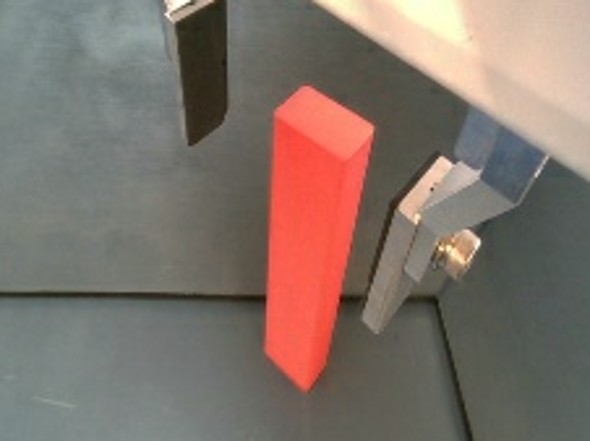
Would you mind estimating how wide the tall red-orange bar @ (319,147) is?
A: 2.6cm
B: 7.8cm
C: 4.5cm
C
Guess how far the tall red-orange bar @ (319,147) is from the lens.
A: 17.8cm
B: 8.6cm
A
